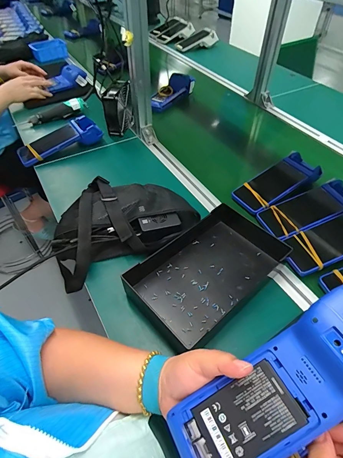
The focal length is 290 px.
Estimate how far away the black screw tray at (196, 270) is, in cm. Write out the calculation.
Edge pixels: (150, 322), (260, 227)
Physical span ≈ 25.9 cm
Apparent span = √((260 - 150)² + (322 - 227)²) = 145 px
Depth = focal length · physical span / apparent span = 290 · 25.9 / 145 = 51.8 cm
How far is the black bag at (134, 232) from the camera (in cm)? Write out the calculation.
Edge pixels: (62, 278), (195, 209)
Physical span ≈ 30.3 cm
Apparent span = √((195 - 62)² + (278 - 209)²) = 150 px
Depth = focal length · physical span / apparent span = 290 · 30.3 / 150 = 58.6 cm
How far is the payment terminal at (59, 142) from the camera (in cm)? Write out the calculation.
Edge pixels: (17, 154), (97, 126)
Physical span ≈ 23.3 cm
Apparent span = √((97 - 17)² + (154 - 126)²) = 85 px
Depth = focal length · physical span / apparent span = 290 · 23.3 / 85 = 79.5 cm
